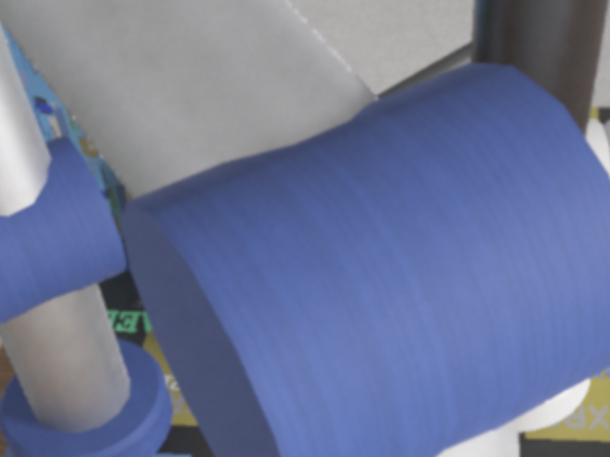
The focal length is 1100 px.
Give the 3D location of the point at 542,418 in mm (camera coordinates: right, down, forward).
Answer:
(166, 133, 757)

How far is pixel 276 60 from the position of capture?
282 millimetres

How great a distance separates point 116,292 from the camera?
912mm

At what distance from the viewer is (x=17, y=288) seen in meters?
0.651

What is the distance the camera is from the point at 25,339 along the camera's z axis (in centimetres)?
70.0

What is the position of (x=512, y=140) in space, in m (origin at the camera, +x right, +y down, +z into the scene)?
(0.048, -0.020, 0.254)

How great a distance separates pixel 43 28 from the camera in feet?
1.033

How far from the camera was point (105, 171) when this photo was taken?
0.877 metres

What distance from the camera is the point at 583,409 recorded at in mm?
777

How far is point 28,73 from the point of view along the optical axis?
83.6cm

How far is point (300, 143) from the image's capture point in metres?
0.264

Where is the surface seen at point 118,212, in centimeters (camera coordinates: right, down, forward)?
(-14.9, -1.2, 90.5)
